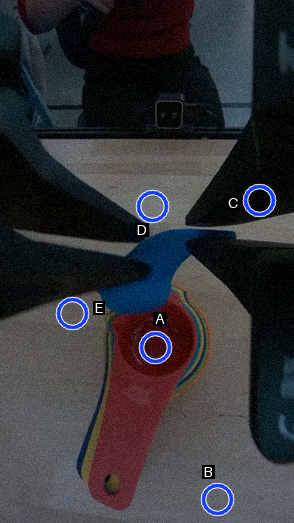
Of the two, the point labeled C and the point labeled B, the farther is the point labeled B.
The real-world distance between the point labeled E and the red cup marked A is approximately 11.5 centimetres.
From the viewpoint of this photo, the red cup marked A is 20.8 centimetres away.
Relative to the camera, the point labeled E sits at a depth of 28.2 centimetres.
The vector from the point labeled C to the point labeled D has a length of 29.4 centimetres.
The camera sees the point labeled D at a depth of 35.9 centimetres.
